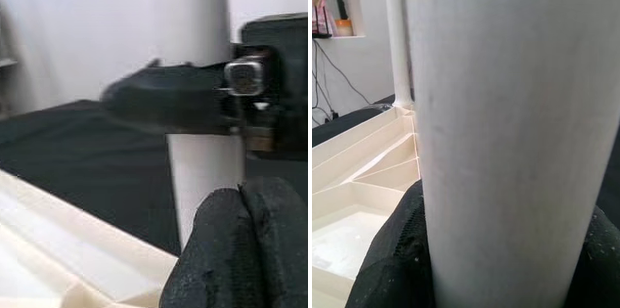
Operator: How far into the scene is the surface at [197, 254], counting from the camera? Roughly is fine. Answer in a sentence.
Robot: Judging by eye, the surface at [197, 254] is 3 inches from the camera.
Operator: Tell me how far it is between the surface at [38, 289] and the surface at [166, 125]. Roughly is fine. Answer in a sentence.
Robot: The Euclidean distance from the surface at [38, 289] to the surface at [166, 125] measures 7 inches.
Operator: how far away is the surface at [229, 195] from the camera in this shot
Roughly is fine. Answer in a sentence.
Robot: Looking through the camera, the surface at [229, 195] is about 3 inches away.
Operator: How far is the surface at [244, 248] from where the picture was taken? Roughly is fine. Answer in a sentence.
Robot: From the viewpoint of this photo, the surface at [244, 248] is 3 inches away.
